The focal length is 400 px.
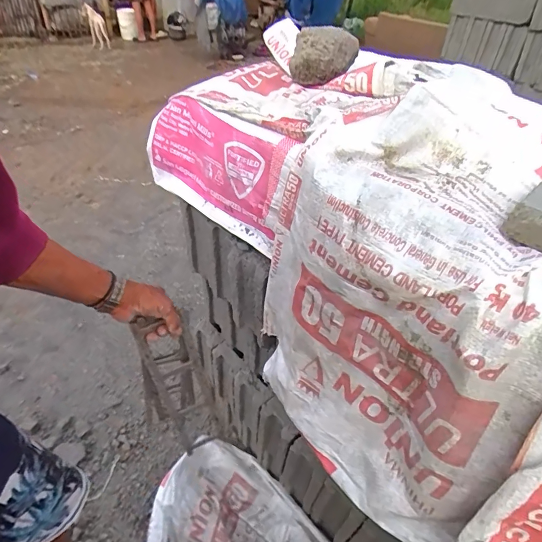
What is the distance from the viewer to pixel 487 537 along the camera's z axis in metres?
0.387

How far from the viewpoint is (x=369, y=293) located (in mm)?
448

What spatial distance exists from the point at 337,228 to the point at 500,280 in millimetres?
171

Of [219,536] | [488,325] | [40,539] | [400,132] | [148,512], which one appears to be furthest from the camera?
[148,512]

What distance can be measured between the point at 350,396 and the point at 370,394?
0.110 feet

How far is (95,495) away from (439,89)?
1328 millimetres

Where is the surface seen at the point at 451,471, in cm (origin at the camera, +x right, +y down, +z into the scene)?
(19.1, 21.2, 42.1)

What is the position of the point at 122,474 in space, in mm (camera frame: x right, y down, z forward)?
(-457, 626, 1227)

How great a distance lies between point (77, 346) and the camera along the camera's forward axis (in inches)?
64.05

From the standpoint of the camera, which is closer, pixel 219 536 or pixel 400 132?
pixel 400 132

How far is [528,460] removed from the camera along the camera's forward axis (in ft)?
1.159

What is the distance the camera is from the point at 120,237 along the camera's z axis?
234.1cm

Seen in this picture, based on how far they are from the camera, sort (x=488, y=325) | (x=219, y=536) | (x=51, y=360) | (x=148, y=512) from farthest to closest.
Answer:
1. (x=51, y=360)
2. (x=148, y=512)
3. (x=219, y=536)
4. (x=488, y=325)

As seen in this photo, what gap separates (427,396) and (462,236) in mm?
175

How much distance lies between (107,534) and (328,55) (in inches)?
50.57

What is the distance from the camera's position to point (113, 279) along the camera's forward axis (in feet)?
1.906

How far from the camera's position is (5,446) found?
521mm

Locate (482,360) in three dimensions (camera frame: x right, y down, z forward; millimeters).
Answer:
(191, 81, 359)

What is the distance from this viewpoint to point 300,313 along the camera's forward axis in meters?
0.553

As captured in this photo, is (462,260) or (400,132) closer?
(462,260)

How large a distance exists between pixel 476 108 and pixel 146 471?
1.281m

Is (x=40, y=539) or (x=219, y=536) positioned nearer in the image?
(x=40, y=539)

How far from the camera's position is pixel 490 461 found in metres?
0.403
